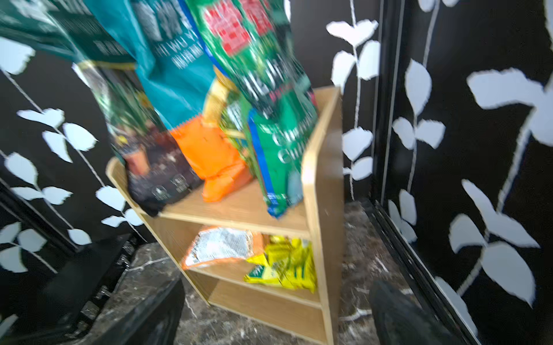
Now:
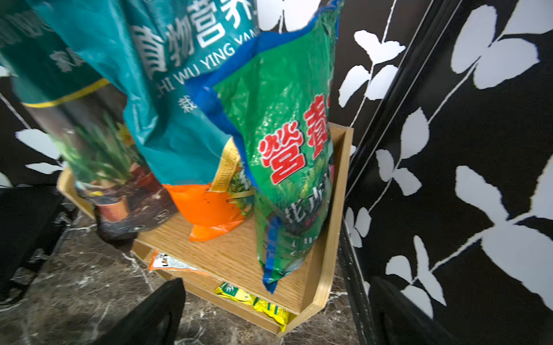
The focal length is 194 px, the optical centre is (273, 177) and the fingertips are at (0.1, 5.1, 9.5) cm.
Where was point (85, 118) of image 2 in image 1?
[114, 79]
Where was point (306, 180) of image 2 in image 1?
[258, 53]
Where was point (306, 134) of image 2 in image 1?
[243, 12]
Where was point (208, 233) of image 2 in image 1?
[218, 189]
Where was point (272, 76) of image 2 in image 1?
out of view
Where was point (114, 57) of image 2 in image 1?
[128, 32]
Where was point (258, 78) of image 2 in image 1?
out of view
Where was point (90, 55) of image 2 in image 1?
[114, 32]
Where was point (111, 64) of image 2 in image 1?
[126, 34]
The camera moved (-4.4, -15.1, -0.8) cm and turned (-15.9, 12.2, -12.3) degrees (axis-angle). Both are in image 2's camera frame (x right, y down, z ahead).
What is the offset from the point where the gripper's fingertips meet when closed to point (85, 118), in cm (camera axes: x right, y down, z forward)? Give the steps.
Match in image 1: (114, 79)
Lens distortion: small
With the camera's turn undone = (114, 79) rotated by (15.9, -12.2, 12.3) degrees = (11, -109)
Shift in y = -109 - 118 = -227 px
Pixels from centre = -109 - 177 = -286 px
Depth = (focal length * move down - pixels from centre * move ahead) / shift = (194 * (-15.1) - (-286) * (-0.8)) / (-227) = (-2929.4 - 228.8) / (-227) = -3158.2 / (-227) = 13.9 cm
Right of the camera ~ -13.5 cm
Down from the camera ~ -4.0 cm
Offset = (right, down, depth) - fingertips = (-13.5, -4.0, 13.9) - (0.1, 5.1, 9.5) = (-13.6, -9.1, 4.4) cm
Between the fingers? no
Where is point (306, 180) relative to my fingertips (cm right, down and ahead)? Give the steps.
Match in image 1: (258, 53)
Lens distortion: small
With the camera's turn undone = (258, 53) rotated by (15.9, -12.2, 12.3) degrees = (248, -53)
Shift in y = -53 - 180 = -233 px
Pixels from centre = -53 - 177 = -230 px
Depth = (focal length * move down - pixels from centre * move ahead) / shift = (194 * (-15.1) - (-230) * (-0.8)) / (-233) = (-2929.4 - 184) / (-233) = -3113.4 / (-233) = 13.4 cm
Right of the camera = (x - centre x) * depth / focal length = (306 - 273) * 13.4 / 194 = 2.3 cm
Down from the camera = (y - centre y) * depth / focal length = (180 - 177) * 13.4 / 194 = 0.2 cm
Offset = (right, down, depth) - fingertips = (2.3, 0.2, 13.4) - (0.1, 5.1, 9.5) = (2.2, -4.9, 3.9) cm
Between the fingers? no
